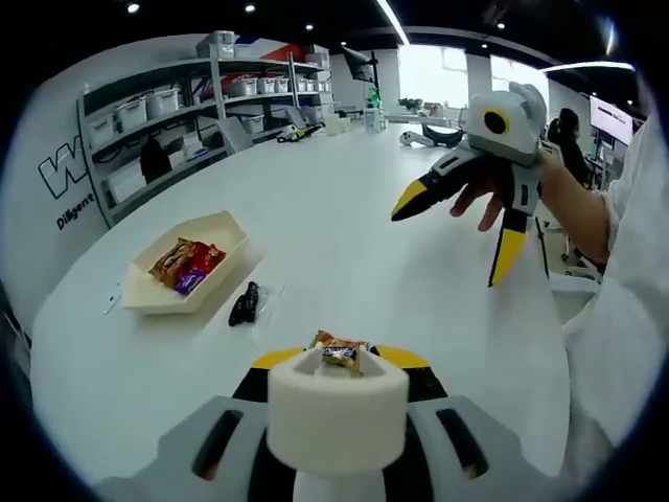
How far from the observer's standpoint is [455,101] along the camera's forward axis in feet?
12.043

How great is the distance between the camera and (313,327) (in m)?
0.181

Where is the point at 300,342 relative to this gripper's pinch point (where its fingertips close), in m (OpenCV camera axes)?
(-0.029, 0.025, 0.045)

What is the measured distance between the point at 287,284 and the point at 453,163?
217mm

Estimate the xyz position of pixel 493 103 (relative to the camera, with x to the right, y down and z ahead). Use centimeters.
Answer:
(14.2, -13.5, 13.0)

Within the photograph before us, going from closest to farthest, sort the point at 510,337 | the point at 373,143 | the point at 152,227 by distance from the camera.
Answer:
the point at 510,337 < the point at 152,227 < the point at 373,143

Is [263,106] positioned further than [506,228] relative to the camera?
Yes

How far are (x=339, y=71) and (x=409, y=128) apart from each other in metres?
4.328

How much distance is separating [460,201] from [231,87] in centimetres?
304.3

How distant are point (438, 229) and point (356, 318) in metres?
0.178

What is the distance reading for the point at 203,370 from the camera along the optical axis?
0.476 feet

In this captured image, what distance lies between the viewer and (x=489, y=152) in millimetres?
175

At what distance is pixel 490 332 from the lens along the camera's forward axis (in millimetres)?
152

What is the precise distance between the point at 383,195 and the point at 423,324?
266mm

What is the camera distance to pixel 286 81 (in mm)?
2502

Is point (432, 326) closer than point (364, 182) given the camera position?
Yes

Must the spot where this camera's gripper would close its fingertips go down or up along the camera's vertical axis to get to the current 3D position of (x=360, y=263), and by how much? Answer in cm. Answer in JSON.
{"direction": "up", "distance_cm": 3.7}

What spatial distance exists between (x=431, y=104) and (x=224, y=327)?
371.8cm

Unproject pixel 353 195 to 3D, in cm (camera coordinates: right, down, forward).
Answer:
(2.7, -10.0, 39.1)

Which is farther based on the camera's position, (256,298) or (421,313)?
(256,298)

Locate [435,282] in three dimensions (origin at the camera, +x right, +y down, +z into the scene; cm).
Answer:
(9.8, 3.3, 20.8)

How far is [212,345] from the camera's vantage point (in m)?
0.167

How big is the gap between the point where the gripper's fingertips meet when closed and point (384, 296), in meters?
0.090

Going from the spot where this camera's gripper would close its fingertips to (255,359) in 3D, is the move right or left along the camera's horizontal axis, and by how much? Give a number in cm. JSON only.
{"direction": "left", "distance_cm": 6.7}

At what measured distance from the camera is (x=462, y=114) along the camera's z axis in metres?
3.380

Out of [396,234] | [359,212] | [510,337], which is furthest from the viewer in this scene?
[359,212]

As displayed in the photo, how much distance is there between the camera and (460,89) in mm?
3444
